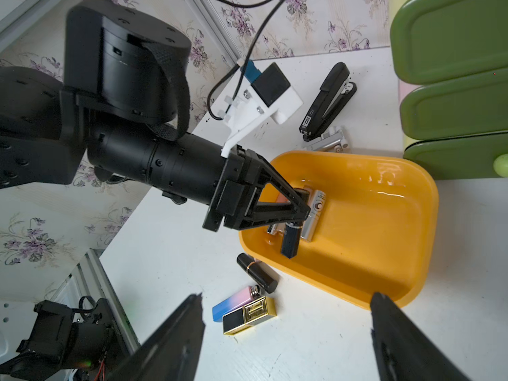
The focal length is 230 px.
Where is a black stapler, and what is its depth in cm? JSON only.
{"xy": [328, 100], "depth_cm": 43.5}
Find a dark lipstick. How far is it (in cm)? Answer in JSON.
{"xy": [289, 242], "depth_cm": 26.4}
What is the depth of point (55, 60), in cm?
52.2
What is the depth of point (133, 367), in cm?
6.0
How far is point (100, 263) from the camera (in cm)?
58.4
